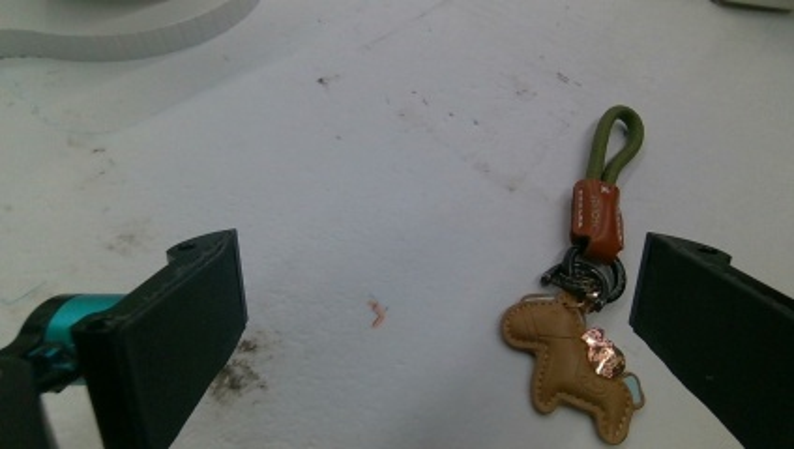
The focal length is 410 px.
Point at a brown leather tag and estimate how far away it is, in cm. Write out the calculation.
Location: (596, 219)
Opposite edges: (572, 221), (620, 221)
Span in pixels = 620 - 572 = 48 px
Real span ≈ 2.2 cm
Depth = focal length * real span / span in pixels = 410 * 2.2 / 48 = 18.8 cm
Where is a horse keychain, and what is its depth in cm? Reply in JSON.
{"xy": [579, 378], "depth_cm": 14.8}
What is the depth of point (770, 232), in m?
0.20
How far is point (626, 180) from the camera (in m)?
0.21
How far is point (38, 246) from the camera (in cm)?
16.3
